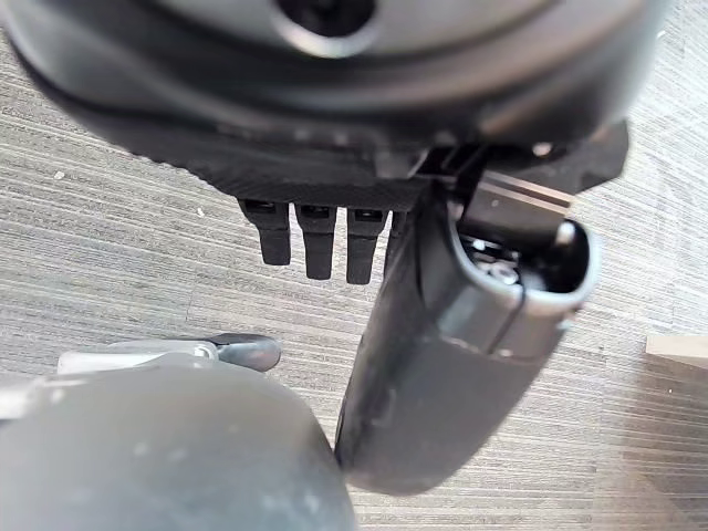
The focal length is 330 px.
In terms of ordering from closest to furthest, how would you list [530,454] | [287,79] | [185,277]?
[287,79], [185,277], [530,454]

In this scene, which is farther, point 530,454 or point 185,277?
point 530,454

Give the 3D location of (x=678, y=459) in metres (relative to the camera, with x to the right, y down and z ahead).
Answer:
(0.740, 0.435, 0.794)

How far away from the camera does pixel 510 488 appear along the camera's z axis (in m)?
0.68

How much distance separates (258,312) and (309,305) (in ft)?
0.26

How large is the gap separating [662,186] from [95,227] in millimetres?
1193

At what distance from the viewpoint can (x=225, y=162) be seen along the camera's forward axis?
5.7cm

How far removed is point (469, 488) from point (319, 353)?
414mm

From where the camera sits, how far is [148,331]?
0.48 m

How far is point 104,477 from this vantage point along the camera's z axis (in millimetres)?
74

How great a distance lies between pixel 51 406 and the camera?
0.313 ft

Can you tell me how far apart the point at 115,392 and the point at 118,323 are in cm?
46.3

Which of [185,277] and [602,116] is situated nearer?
[602,116]

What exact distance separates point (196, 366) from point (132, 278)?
17.90 inches

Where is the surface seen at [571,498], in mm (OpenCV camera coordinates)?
(429, 469, 713)

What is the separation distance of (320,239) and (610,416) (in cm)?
88.4

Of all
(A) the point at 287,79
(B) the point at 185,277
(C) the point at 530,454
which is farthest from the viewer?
(C) the point at 530,454

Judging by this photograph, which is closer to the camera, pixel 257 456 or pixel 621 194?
pixel 257 456

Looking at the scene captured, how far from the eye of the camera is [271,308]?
0.54 metres

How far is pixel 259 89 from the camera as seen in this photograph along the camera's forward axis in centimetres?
4.4

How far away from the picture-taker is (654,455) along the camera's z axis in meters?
0.78

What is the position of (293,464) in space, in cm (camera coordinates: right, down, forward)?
(-2.0, 4.8, 8.7)

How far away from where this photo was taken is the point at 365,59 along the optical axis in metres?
0.04
